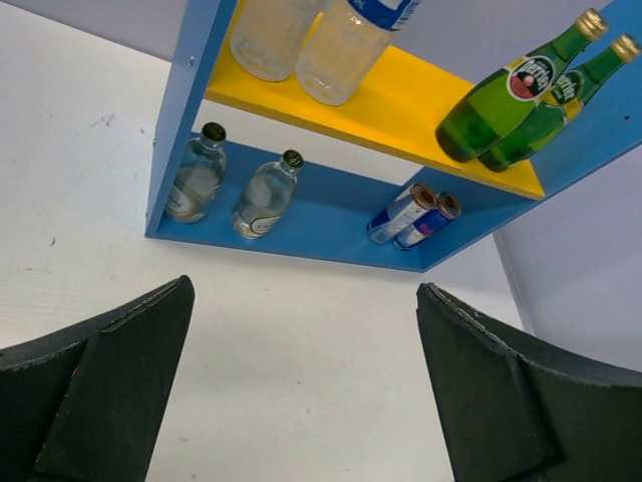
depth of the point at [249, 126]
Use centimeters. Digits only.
71.7
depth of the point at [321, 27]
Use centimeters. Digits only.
35.2
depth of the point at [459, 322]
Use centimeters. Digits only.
10.4
